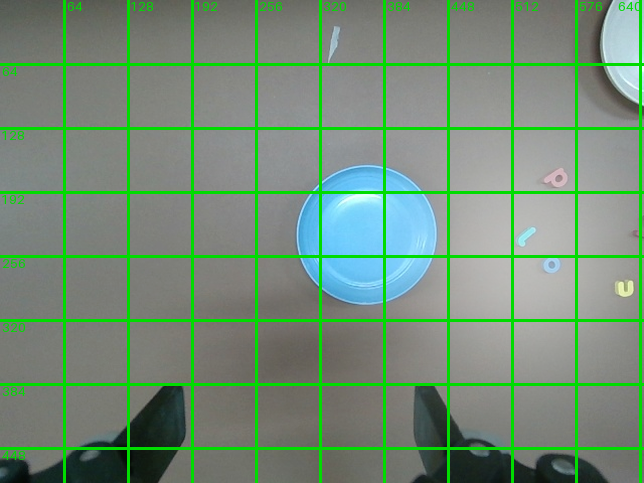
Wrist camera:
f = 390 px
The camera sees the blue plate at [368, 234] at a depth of 22.4 inches.
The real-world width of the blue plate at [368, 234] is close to 7.8 inches.
